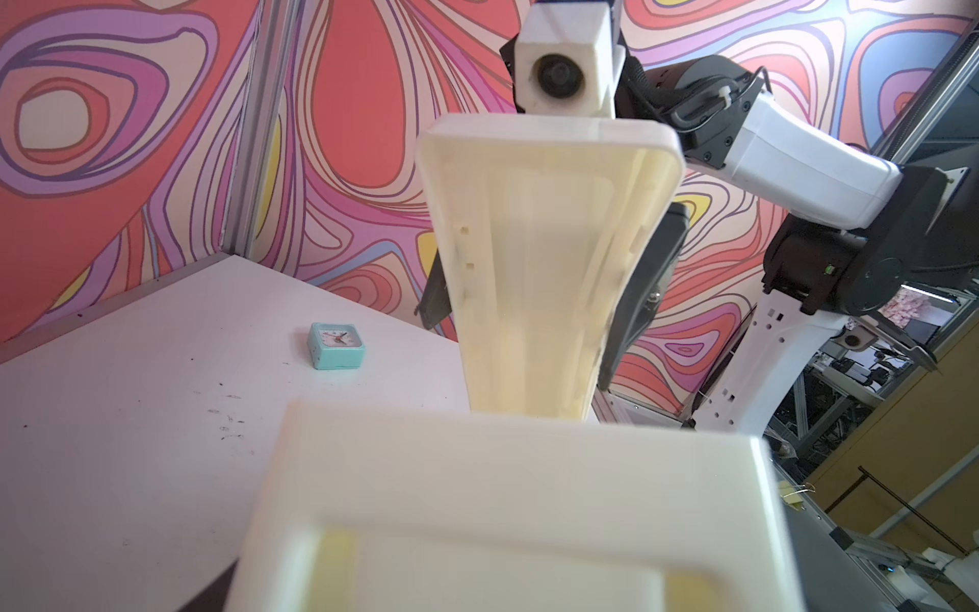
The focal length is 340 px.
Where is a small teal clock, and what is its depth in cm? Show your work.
Position in the image: (334, 340)
Edges: (336, 324), (336, 368)
Apparent size = 368 - 324 = 44 px
True size ~ 6.3 cm
Distance = focal length * true size / apparent size = 340 * 6.3 / 44 = 48.7 cm
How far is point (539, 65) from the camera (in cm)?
13.2
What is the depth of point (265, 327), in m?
0.47
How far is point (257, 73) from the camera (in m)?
0.52
